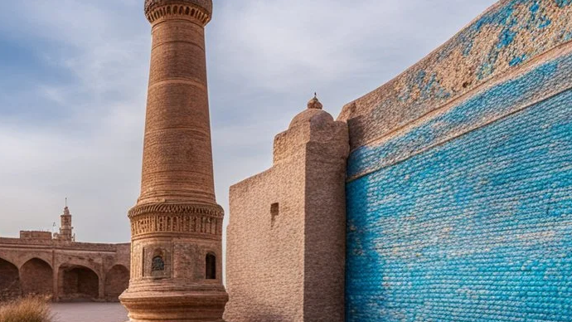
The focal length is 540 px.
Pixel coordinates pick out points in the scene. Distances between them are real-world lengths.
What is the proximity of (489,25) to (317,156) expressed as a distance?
2988 mm

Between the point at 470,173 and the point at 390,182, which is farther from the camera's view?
the point at 390,182

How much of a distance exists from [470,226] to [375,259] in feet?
5.79

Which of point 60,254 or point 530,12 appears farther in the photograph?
point 60,254

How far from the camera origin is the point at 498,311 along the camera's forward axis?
579cm

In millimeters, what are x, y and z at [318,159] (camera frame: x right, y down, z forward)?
(498, -3, 8407)

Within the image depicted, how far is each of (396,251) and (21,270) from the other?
69.4 feet

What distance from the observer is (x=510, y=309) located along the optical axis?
5673 mm

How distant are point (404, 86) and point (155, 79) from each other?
431cm

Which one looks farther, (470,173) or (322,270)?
(322,270)

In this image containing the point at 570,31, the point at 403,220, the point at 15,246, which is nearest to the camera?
the point at 570,31

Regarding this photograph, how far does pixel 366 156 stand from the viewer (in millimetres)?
8286

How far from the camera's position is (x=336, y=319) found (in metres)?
8.05

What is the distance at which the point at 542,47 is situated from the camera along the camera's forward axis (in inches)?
236

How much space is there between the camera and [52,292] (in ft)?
76.7

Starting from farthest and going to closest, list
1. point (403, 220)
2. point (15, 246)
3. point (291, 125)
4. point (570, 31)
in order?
point (15, 246) > point (291, 125) > point (403, 220) > point (570, 31)

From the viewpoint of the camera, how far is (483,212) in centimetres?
621

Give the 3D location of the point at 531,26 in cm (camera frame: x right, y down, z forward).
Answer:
(268, -145, 619)

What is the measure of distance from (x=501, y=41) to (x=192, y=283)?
563 cm

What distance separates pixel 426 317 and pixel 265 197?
3.53m

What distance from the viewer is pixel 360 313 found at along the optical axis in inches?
309

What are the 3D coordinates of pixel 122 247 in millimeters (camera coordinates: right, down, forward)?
(-7913, 4197, 25245)

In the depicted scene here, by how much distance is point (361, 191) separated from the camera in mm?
8275
